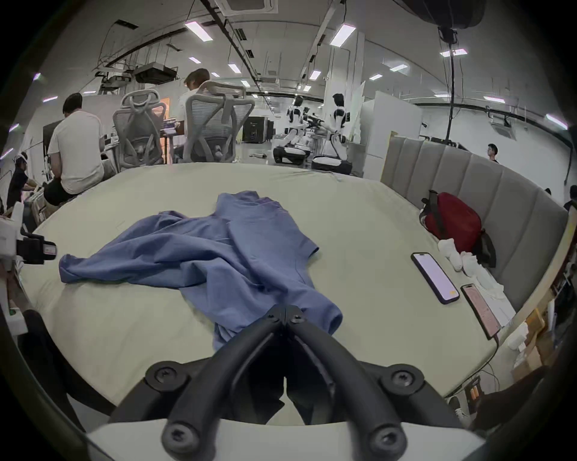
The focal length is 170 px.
[request] Now find how far point (x=383, y=103) is from point (x=220, y=251).
a: 330.9 cm
b: 151.5 cm
[reply] a
[request] Estimate the extra distance from the camera to point (x=218, y=137) compared with point (x=305, y=241).
a: 72.9 cm
b: 44.7 cm
[reply] a
[request] In this picture, how far from the camera is point (x=383, y=103)?
a: 381.7 cm
b: 110.7 cm
c: 59.6 cm
d: 205.5 cm
[reply] d
